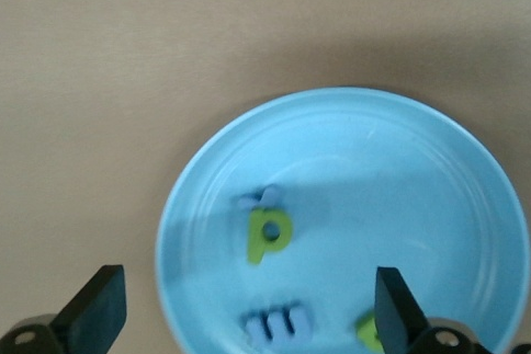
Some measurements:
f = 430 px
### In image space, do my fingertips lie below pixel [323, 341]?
No.

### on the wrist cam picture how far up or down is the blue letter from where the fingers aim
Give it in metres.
The blue letter is 0.062 metres down.

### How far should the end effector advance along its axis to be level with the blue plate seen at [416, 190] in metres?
It's 0.079 metres.

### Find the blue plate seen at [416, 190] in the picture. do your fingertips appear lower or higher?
The fingertips are lower in the picture.

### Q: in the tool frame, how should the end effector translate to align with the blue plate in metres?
Translate 0.090 metres to the right and 0.021 metres up.

